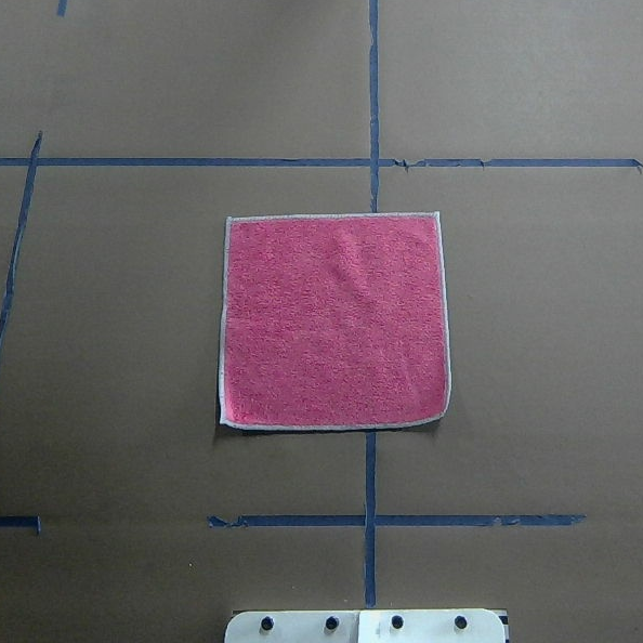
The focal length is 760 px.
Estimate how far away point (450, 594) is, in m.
0.73
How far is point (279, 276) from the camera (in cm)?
84.4
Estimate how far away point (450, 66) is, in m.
0.94
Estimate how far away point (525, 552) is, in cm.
74.4
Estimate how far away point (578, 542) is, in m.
0.75
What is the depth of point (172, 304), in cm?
83.0
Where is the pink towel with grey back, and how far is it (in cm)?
(328, 320), 82.5 cm
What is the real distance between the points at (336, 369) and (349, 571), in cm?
19.8
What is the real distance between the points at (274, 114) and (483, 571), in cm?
56.3
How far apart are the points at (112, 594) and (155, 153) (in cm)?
47.9
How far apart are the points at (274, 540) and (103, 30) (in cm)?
64.9
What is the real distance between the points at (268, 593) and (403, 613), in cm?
13.2
